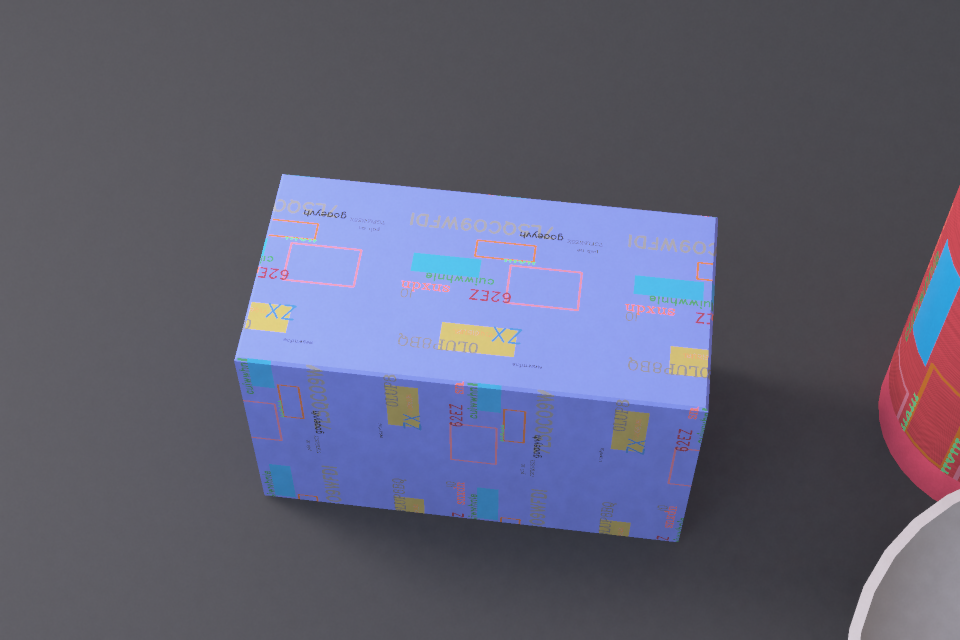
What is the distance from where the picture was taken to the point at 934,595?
426mm

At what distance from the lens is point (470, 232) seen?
428 millimetres

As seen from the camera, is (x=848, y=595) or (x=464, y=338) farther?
(x=848, y=595)

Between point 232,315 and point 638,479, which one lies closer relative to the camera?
point 638,479

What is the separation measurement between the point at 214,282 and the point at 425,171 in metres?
0.08

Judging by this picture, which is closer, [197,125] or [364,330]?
[364,330]

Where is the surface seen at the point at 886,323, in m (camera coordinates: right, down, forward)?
(0.128, 0.001, 0.500)

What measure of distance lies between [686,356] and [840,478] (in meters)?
0.09

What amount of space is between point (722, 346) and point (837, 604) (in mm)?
91

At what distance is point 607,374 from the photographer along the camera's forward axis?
40.2 centimetres

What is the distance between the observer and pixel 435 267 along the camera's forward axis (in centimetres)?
42.1

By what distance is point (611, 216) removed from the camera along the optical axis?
431 mm

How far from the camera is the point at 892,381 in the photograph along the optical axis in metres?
0.46

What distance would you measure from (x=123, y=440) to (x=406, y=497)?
0.294 ft

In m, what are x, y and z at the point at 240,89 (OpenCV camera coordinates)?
(-0.084, -0.081, 0.556)

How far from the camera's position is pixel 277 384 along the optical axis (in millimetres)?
412

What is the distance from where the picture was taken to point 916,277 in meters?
0.51
